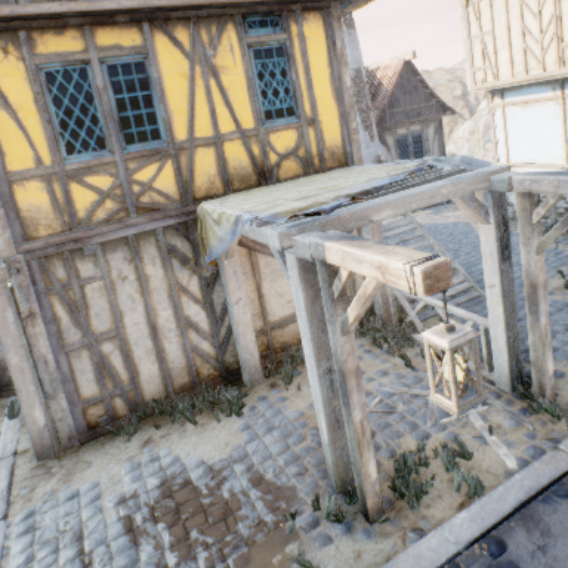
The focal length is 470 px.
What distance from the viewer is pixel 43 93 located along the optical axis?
609 cm

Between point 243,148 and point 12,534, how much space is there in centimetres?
576

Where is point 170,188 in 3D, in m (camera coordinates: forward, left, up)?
(7.09, 1.71, 1.48)

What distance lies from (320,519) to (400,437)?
4.92 feet

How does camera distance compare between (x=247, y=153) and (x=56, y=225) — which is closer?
(x=56, y=225)

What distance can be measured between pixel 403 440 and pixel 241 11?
6.52 metres

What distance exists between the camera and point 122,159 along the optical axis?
6.67 m

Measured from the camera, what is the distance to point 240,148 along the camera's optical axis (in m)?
7.39

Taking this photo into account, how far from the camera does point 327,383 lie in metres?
5.20

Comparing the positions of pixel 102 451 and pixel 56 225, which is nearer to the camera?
pixel 56 225

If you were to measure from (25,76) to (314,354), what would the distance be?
5.12 meters

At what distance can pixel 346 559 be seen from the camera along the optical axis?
15.9 ft

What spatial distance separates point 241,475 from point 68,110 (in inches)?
207

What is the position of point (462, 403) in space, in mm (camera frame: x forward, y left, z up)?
(3381, -1231, -793)

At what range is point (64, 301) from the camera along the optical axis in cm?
687

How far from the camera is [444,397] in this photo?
347 centimetres

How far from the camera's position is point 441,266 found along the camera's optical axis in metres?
3.06

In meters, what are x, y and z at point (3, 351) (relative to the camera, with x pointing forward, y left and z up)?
(6.72, 3.77, -0.85)

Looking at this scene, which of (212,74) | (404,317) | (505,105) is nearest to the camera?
(212,74)

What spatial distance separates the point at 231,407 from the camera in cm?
733

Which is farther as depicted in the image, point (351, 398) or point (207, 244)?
point (207, 244)

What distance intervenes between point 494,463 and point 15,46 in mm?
7680

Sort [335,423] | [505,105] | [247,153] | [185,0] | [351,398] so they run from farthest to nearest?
[505,105] → [247,153] → [185,0] → [335,423] → [351,398]
